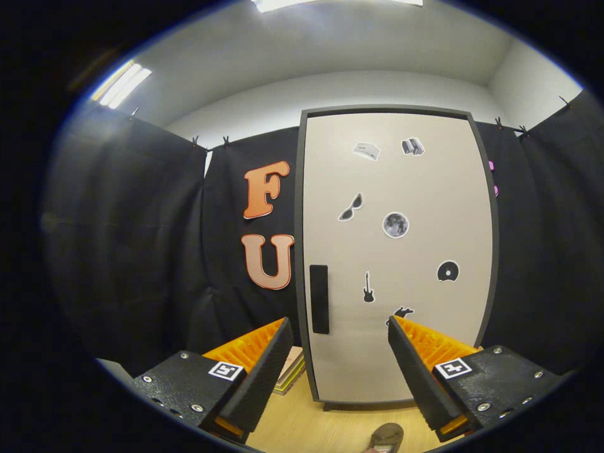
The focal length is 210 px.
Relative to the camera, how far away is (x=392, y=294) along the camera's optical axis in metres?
0.30

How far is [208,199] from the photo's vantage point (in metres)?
1.10

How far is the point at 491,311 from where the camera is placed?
20.95 inches

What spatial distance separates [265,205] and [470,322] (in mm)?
941

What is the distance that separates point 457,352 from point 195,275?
116.6cm

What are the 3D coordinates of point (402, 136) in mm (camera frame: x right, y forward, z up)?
(177, 315, 195)

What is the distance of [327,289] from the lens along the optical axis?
0.33m

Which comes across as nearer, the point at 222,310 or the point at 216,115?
the point at 222,310

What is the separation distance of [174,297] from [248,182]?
0.80 meters

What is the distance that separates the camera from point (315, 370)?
0.33m

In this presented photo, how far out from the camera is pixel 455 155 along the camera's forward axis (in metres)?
0.28

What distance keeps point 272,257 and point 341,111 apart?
0.75 metres

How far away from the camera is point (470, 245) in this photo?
0.26 m

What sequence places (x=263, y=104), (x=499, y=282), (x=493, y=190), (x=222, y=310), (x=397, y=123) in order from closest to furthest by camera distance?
(x=493, y=190), (x=397, y=123), (x=499, y=282), (x=222, y=310), (x=263, y=104)

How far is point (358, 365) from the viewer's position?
306 mm

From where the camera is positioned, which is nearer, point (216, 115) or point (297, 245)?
point (297, 245)

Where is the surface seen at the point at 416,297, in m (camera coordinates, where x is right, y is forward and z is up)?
(0.186, 0.286, -0.138)

